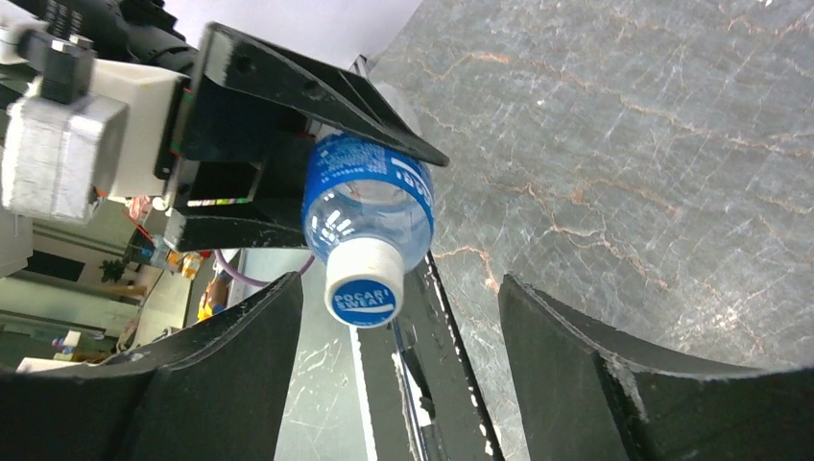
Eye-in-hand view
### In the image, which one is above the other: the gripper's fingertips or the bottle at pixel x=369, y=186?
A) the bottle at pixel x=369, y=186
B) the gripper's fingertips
A

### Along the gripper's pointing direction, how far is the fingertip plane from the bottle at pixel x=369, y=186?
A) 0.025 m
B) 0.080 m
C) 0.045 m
C

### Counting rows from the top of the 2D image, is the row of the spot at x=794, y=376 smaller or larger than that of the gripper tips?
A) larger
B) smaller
A

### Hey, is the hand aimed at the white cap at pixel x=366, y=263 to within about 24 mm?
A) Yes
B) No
A

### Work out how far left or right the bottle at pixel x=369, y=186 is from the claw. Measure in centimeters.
left 1.4 cm

